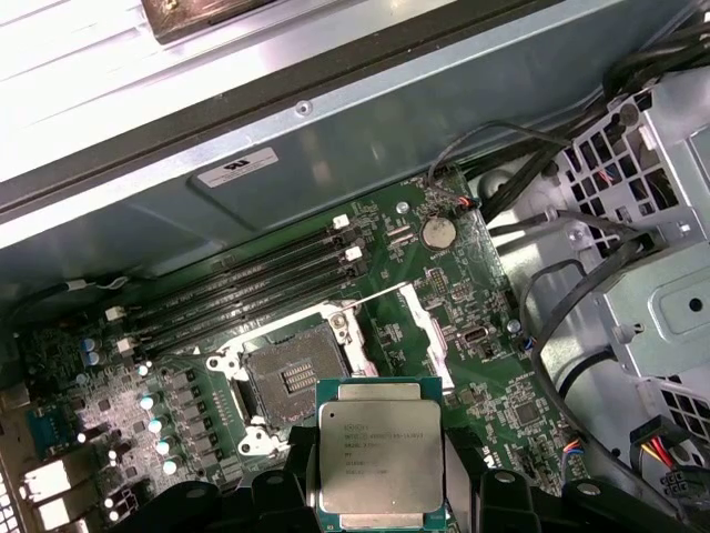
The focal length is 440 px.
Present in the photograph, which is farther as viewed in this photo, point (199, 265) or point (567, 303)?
point (199, 265)

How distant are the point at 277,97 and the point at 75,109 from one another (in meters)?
0.255

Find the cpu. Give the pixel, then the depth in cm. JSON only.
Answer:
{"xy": [379, 448], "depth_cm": 14.5}

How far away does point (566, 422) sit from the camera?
0.266 meters

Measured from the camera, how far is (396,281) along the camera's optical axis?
0.901ft

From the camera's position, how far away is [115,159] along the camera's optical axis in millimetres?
130

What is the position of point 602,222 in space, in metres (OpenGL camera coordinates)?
(0.146, 0.029, -0.257)

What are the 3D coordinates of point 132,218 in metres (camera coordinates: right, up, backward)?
(-0.081, 0.020, -0.159)

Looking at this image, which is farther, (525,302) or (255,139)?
(525,302)

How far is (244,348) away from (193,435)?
0.061 metres

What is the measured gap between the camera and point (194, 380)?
0.895 ft

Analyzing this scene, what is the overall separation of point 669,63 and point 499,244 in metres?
0.128

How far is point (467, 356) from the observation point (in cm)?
27.0

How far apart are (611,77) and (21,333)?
0.377m

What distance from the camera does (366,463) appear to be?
0.476ft

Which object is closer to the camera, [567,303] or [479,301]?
[567,303]

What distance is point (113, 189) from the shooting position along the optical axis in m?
0.130

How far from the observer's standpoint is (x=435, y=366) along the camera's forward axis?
27.0cm
